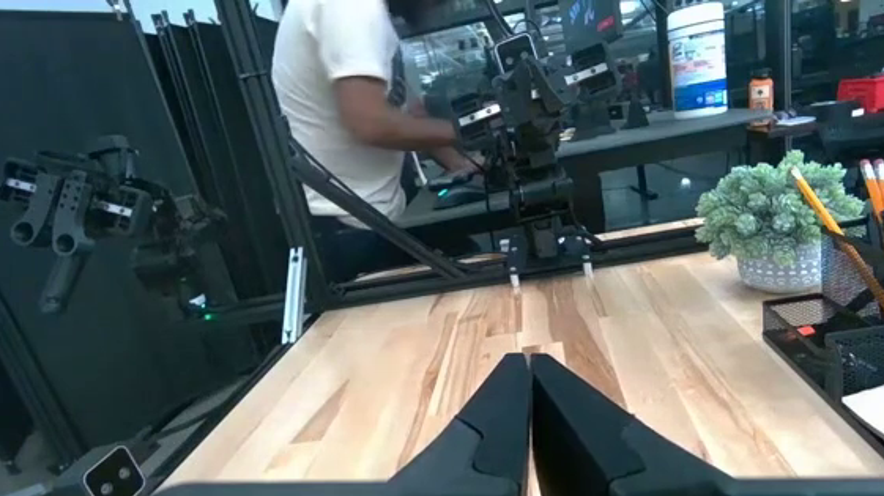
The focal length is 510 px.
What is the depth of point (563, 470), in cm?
7.6
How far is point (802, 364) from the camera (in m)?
0.403
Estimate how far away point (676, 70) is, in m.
1.068
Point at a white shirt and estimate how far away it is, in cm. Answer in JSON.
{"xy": [338, 38], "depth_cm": 99.1}
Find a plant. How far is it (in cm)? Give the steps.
Position in the image: (761, 221)
Edge pixels: (743, 167), (800, 244)
Apparent size = √((800 − 743)² + (244 − 167)²) = 96 px
Physical size ≈ 9.9 cm
Depth = focal length × physical size ÷ apparent size = 510 × 9.9 ÷ 96 = 52.6 cm
